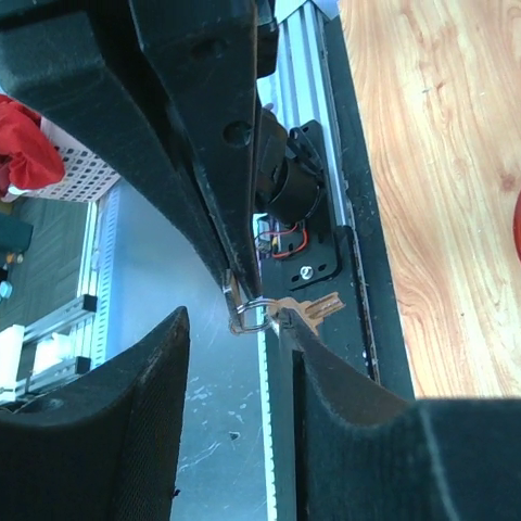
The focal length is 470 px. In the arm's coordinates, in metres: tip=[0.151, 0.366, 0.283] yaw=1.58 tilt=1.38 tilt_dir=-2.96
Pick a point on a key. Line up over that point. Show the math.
Key: pixel (315, 309)
Going straight down, the gripper lands at: (503, 406)
Offset right in the picture: about 0.001 m
Offset up in the picture: about 0.013 m
Picture right, in the arm's axes = (cos(yaw), sin(yaw)) = (cos(1.58), sin(1.58)) = (-0.009, 1.000)
Picture up, in the arm's axes = (-sin(yaw), cos(yaw)) = (-1.000, -0.009)
Move = offset right * picture right + offset up * picture up = 0.001 * (-0.009, 1.000) + 0.013 * (-1.000, -0.009) = (-0.013, 0.001) m
Target = tip + move = (0.151, 0.366) + (-0.013, 0.001) = (0.138, 0.367) m
Distance to move = sqrt((-0.013)^2 + 0.001^2) = 0.013 m
Lined up before the move (within 0.02 m)? 0.013 < 0.02, so yes
